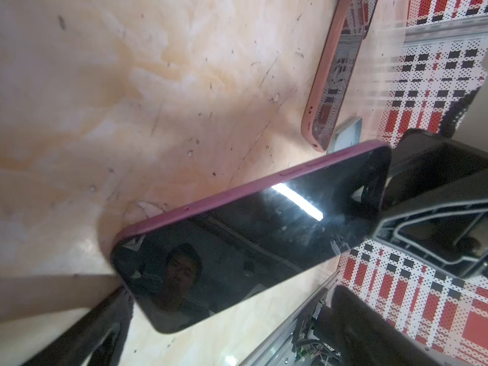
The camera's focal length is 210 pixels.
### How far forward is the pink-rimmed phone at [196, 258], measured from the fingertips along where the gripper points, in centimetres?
Approx. 0.9 centimetres

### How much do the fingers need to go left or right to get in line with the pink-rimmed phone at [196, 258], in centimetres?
Left 1.5 centimetres

